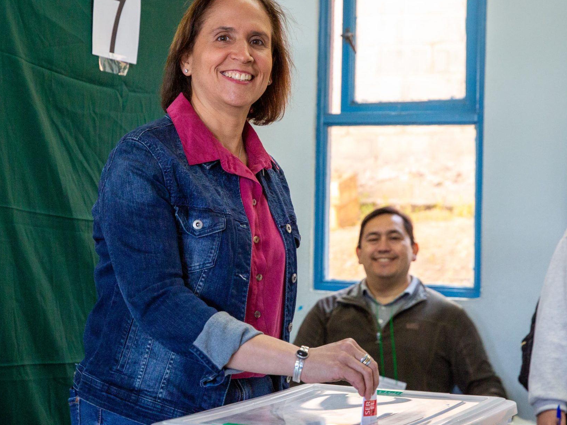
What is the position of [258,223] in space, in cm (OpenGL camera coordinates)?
(-4, -2, -133)

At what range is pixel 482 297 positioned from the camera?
349 cm

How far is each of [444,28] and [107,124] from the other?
5.44 feet

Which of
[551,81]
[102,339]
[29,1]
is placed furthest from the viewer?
[551,81]

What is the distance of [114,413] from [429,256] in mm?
2613

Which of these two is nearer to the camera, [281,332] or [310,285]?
[281,332]

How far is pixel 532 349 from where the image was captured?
8.08ft

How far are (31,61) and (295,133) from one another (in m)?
1.54

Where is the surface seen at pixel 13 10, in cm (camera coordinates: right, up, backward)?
(-76, 57, -232)

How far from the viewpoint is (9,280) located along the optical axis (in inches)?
90.4

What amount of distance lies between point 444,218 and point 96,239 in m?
2.57

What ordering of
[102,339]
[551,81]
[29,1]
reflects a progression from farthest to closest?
[551,81]
[29,1]
[102,339]

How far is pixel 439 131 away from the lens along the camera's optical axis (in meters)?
3.64

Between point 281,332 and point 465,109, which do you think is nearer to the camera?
point 281,332

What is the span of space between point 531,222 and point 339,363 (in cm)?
254

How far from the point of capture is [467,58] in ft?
11.8

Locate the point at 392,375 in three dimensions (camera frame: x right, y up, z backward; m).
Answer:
(0.42, -0.63, -3.23)

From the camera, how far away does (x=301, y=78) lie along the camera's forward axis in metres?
3.72

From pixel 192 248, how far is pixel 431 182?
2580mm

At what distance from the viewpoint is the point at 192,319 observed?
1111 millimetres

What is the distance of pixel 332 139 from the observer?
12.4 feet

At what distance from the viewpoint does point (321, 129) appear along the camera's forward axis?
3736mm

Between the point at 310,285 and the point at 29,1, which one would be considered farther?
the point at 310,285
